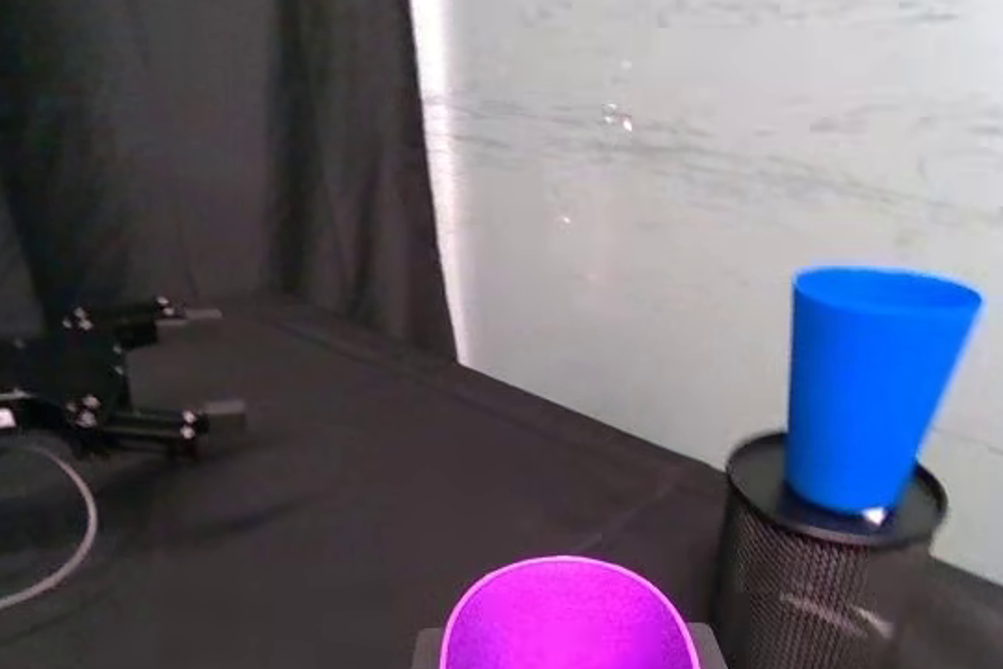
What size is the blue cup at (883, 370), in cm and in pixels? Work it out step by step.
Real span ~ 9.3 cm
Edges: (878, 508), (887, 272)
Span in the image = sqrt((887 - 878)**2 + (508 - 272)**2) = 236 px
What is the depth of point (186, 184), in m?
0.811
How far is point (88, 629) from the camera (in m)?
0.356
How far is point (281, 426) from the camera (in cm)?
55.3
